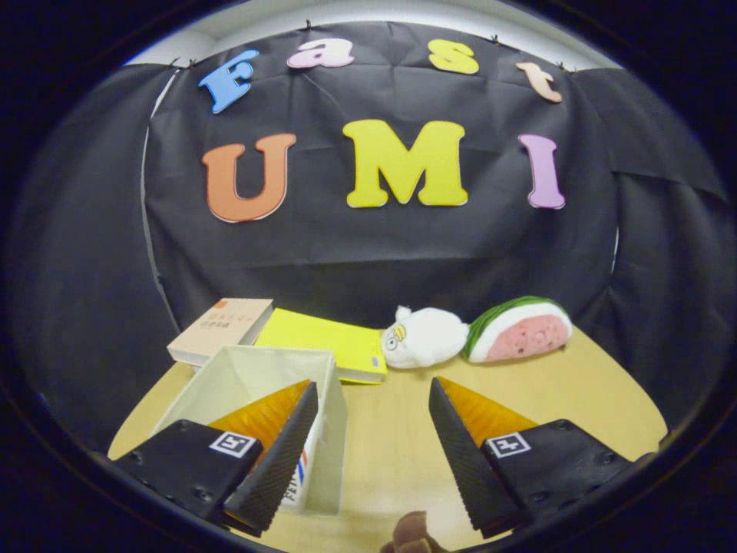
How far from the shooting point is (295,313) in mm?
560

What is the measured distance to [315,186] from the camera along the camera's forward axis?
63.5 cm

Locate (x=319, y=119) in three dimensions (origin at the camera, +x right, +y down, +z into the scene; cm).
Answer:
(-14.4, -51.7, 56.0)

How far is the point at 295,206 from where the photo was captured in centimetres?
65.2

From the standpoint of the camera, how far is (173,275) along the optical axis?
68.2cm

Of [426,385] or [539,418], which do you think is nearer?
[539,418]

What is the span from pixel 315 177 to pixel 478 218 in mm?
487

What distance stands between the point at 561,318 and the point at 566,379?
166 millimetres

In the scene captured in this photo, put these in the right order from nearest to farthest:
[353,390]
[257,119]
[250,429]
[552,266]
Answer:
[250,429]
[353,390]
[257,119]
[552,266]

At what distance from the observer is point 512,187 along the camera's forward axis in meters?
0.618

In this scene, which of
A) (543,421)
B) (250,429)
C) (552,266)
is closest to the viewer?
(250,429)

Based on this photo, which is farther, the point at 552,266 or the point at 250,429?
the point at 552,266

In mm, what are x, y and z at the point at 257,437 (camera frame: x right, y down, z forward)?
(-49, 79, 76)

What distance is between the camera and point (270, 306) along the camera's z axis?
0.591 metres

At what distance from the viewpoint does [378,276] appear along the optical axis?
0.726 m

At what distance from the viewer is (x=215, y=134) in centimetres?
54.0

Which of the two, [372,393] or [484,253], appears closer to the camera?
[372,393]

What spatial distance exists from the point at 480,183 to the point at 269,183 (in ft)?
2.010

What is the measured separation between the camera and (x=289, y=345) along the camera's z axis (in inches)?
17.55

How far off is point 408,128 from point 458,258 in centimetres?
46.6

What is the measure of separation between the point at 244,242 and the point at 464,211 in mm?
661

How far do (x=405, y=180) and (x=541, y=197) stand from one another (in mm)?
459

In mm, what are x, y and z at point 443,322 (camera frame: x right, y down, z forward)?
(154, 108, 486)
